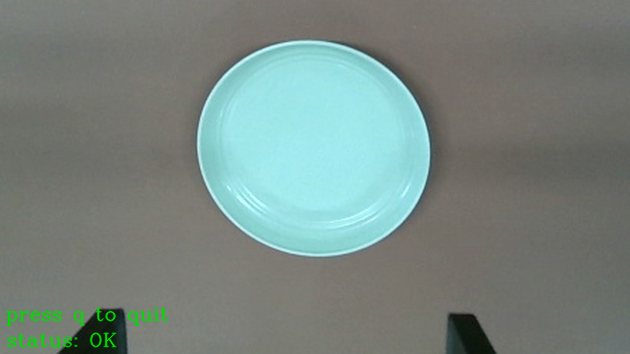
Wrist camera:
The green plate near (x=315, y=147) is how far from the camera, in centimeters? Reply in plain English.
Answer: The z-distance from the camera to the green plate near (x=315, y=147) is 48.1 cm.
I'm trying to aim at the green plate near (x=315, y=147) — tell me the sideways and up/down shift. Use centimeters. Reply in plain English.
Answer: Getting the TCP in line with the green plate near (x=315, y=147) takes 0.3 cm right and 0.4 cm up.
